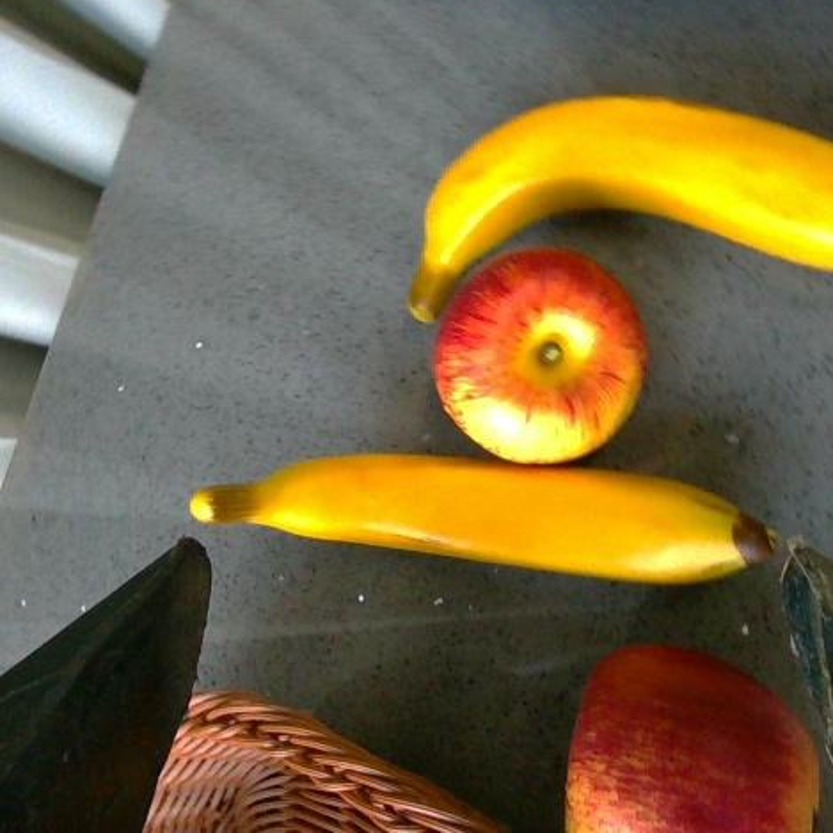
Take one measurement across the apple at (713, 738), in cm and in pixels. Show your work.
Actual size ≈ 6.3 cm
Endpoints: (572, 738), (809, 738)
Apparent size = 809 - 572 = 237 px
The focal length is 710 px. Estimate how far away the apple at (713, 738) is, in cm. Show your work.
Depth = focal length × actual size / apparent size = 710 × 6.3 / 237 = 18.9 cm
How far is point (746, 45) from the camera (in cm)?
27.6
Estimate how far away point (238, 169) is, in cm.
44.6
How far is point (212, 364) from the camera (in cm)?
41.9
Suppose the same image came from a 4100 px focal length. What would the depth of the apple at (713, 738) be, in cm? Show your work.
Depth = focal length × actual size / apparent size = 4100 × 6.3 / 237 = 109.0 cm
